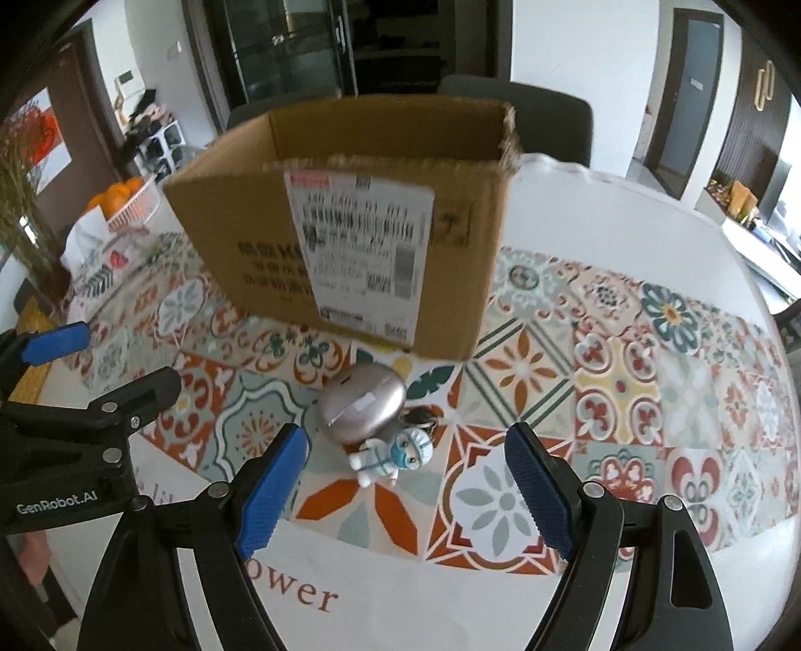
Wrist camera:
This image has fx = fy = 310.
> Edge to edge, how wide is the silver mouse at [363, 396] (cm)? No need to be exact. Reply in plain English.
The real-world width of the silver mouse at [363, 396] is close to 6 centimetres.
> Which is nearer to the camera, would you say: the silver mouse at [363, 396] or the cardboard box at [360, 170]? Reply in plain English.
Between the silver mouse at [363, 396] and the cardboard box at [360, 170], the one more in the foreground is the cardboard box.
